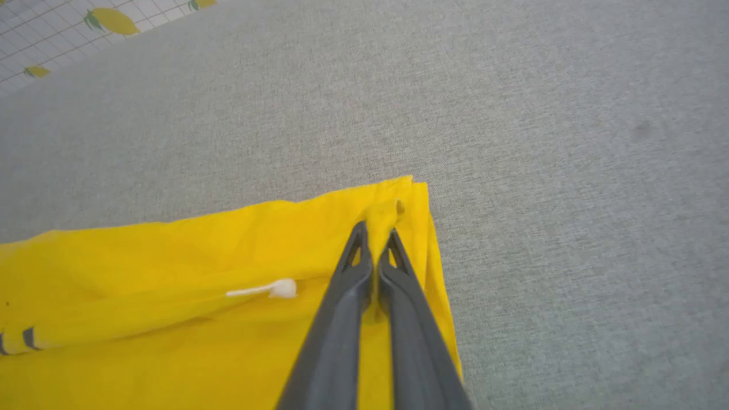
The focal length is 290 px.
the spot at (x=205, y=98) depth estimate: 9 inches
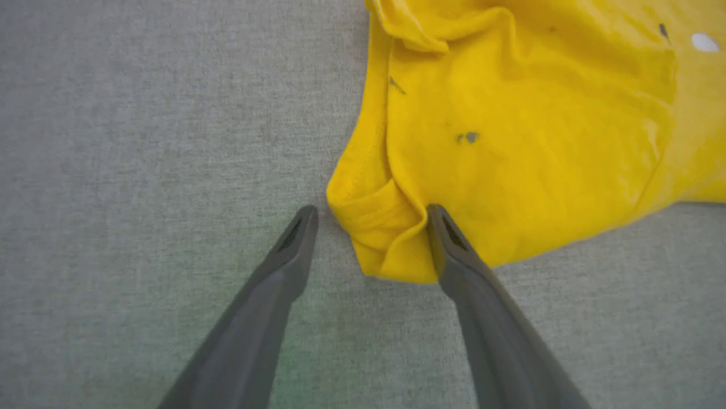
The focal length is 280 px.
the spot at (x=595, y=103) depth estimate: 4 inches
